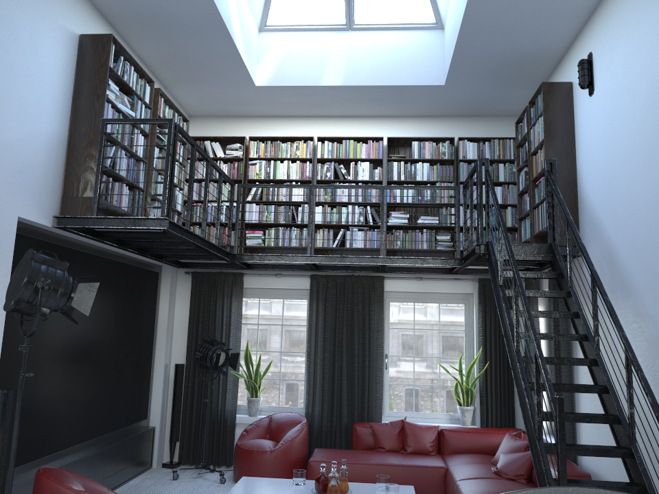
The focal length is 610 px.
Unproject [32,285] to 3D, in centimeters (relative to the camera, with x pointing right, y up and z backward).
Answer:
(-168, -22, -345)

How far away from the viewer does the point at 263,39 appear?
23.8ft

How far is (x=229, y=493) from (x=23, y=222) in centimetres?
290

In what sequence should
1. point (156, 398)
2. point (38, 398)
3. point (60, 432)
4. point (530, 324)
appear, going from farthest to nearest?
1. point (156, 398)
2. point (60, 432)
3. point (38, 398)
4. point (530, 324)

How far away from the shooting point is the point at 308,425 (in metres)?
7.51

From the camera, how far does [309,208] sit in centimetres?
702

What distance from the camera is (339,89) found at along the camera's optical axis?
7.21m

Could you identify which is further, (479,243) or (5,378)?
(479,243)

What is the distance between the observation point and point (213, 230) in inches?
306

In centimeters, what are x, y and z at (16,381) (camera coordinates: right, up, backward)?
(-239, -102, -467)

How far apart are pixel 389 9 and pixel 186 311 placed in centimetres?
451

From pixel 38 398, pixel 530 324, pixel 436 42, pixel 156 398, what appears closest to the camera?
pixel 530 324

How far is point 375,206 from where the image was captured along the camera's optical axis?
7.87 metres

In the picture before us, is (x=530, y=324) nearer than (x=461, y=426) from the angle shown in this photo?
Yes

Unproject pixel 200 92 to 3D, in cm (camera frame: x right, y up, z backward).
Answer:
(-160, 191, -741)

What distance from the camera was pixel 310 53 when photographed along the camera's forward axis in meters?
7.17

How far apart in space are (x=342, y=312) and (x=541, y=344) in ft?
7.82

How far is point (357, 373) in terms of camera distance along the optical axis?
24.7ft

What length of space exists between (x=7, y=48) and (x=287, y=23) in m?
3.71

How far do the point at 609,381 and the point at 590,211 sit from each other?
1.75m

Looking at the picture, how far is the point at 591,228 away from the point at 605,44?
1.57 m

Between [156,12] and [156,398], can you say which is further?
[156,398]

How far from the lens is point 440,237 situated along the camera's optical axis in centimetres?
755
